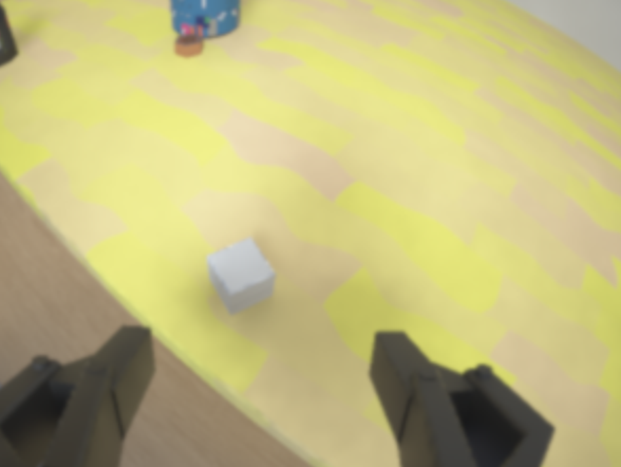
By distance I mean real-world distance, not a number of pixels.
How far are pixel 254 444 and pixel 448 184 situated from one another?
2.474 feet

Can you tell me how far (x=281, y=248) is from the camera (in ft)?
0.725

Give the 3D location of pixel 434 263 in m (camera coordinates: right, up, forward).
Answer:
(0.076, -0.017, 0.232)

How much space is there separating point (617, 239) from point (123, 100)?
0.444 m

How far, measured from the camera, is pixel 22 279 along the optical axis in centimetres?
90.7

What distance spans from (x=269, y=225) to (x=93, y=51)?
283mm

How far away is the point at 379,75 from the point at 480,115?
0.104 m

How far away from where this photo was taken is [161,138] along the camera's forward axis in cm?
26.1

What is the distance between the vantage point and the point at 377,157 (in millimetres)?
280

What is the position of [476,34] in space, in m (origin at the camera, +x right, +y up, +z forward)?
(0.243, 0.283, 0.483)

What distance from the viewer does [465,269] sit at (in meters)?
0.233

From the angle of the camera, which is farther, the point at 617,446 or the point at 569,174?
the point at 569,174

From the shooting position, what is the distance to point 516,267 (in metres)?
0.241

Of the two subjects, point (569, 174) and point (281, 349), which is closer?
point (281, 349)

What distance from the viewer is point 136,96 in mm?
288

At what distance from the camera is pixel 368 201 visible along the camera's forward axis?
25.2 cm

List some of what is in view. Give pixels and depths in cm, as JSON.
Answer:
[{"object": "block", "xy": [241, 275], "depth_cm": 17.9}, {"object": "nut", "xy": [189, 49], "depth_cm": 32.4}]
